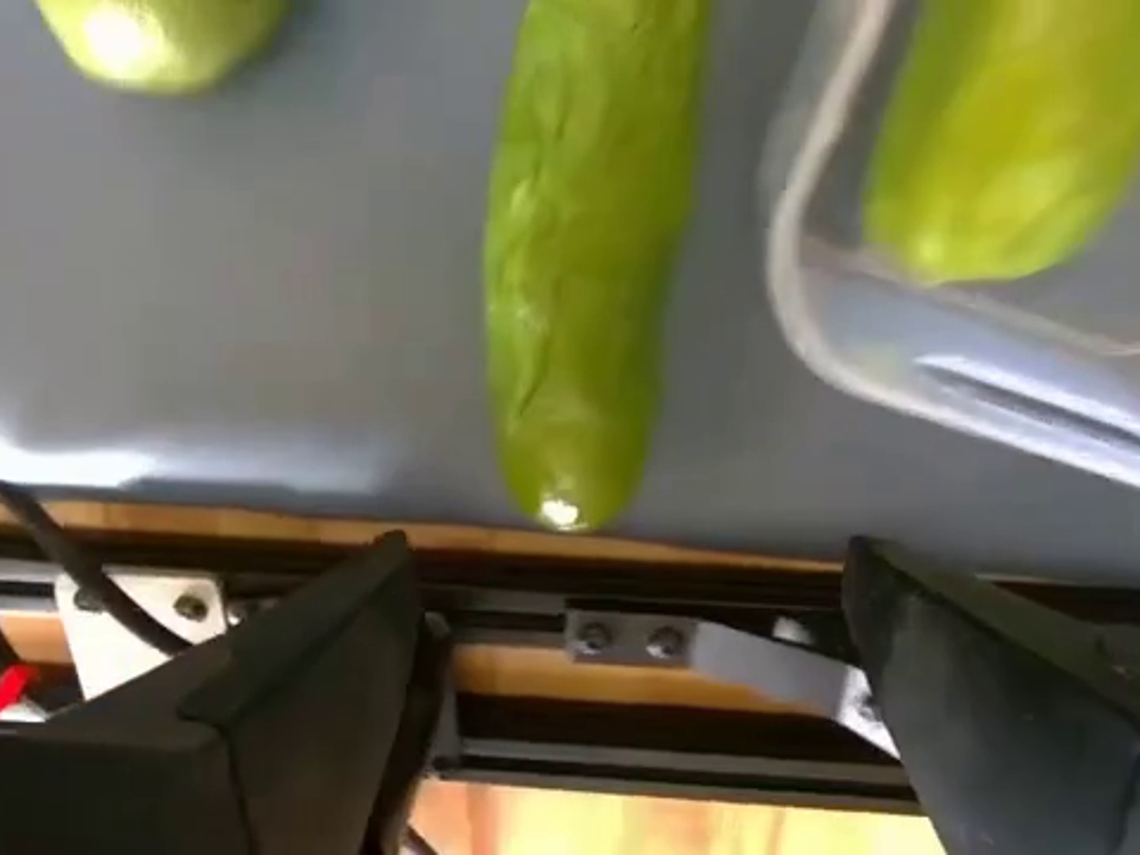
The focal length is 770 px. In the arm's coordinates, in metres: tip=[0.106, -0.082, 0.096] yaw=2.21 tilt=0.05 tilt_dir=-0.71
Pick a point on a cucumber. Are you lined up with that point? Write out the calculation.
Cucumber: at (1036, 84)
Where the gripper would land: (625, 420)
Error right in the image ≈ 0.077 m
Error up in the image ≈ 0.068 m
Image right, in the arm's axes = (cos(yaw), sin(yaw)) = (cos(2.21), sin(2.21)) = (-0.597, 0.803)
Image up, in the arm's axes = (-sin(yaw), cos(yaw)) = (-0.803, -0.597)
Move = error right × image right + error up × image up = 0.077 × (-0.597, 0.803) + 0.068 × (-0.803, -0.597) = (-0.101, 0.021) m
New position = tip + move = (0.106, -0.082) + (-0.101, 0.021) = (0.005, -0.061) m
Length of the move = √((-0.101)² + 0.021²) = 0.103 m
Lined up (within 0.02 m)? 0.103 ≥ 0.02, so no
